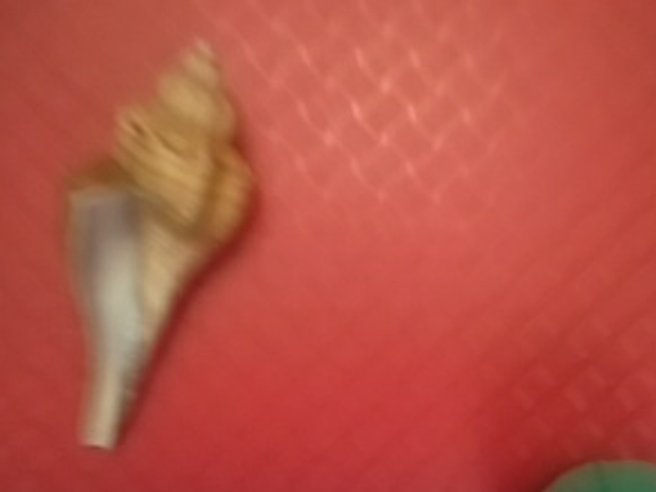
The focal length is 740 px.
The camera is separated from the spot at pixel (511, 436) by 159 mm.
Seen from the camera, the spot at pixel (162, 187) lies at a depth of 160 mm.
The z-distance from the camera to the spot at pixel (621, 311) is 159 mm.
The z-distance from the camera to the spot at pixel (196, 59) is 167 mm.
From the viewpoint of this photo, the spot at pixel (443, 272) is 163 mm away.
The camera is separated from the spot at pixel (55, 486) by 166 mm.
The spot at pixel (55, 304) is at a depth of 169 mm.
Going straight from the spot at pixel (621, 311) to the spot at pixel (511, 436) covers 37 mm.
